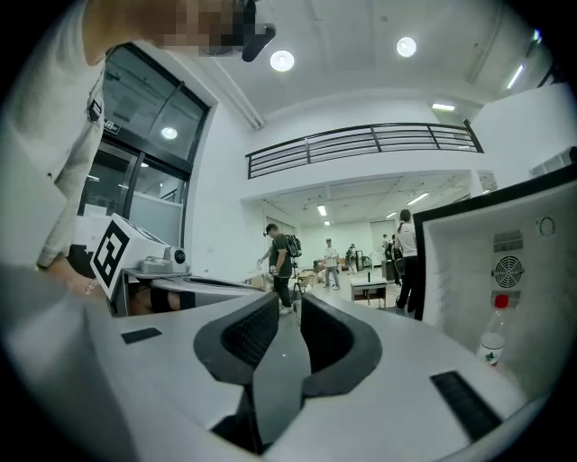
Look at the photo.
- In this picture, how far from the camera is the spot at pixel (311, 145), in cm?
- 281.2 cm.
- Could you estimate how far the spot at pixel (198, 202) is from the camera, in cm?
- 202.5 cm.
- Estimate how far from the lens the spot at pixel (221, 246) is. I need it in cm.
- 242.6 cm.
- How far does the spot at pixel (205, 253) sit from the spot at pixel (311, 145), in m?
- 3.057 m.
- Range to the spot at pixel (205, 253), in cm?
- 206.0 cm.
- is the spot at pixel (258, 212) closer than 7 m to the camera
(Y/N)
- Y.
